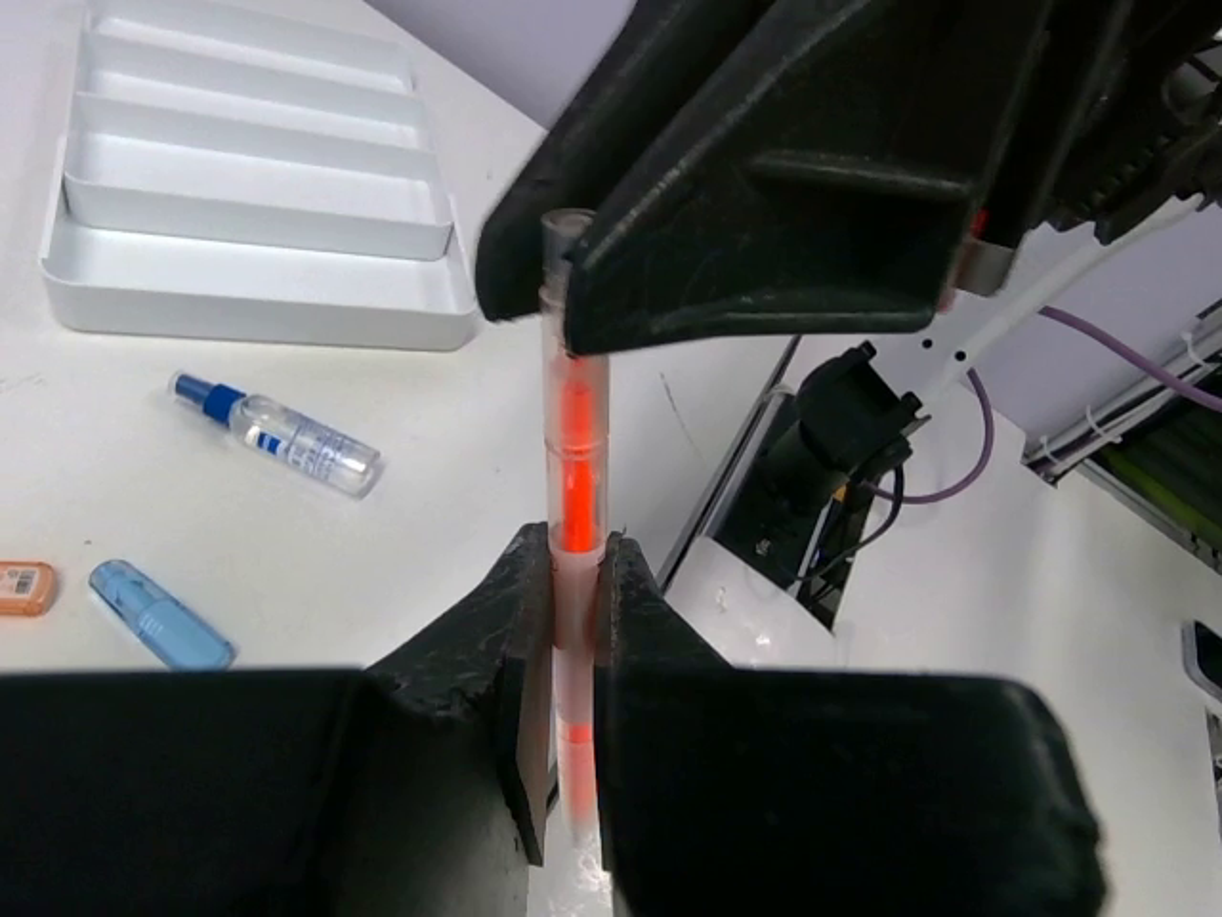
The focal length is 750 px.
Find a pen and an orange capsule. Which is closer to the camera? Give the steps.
Pen: at (575, 449), depth ≈ 11.0 cm
Orange capsule: at (23, 587), depth ≈ 36.8 cm
Compare the depths: 11.0 < 36.8
Closer: pen
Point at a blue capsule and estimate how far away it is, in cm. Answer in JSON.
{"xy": [163, 616], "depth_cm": 38.5}
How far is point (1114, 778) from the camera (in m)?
0.610
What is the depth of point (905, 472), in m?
0.719
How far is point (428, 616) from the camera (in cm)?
45.6
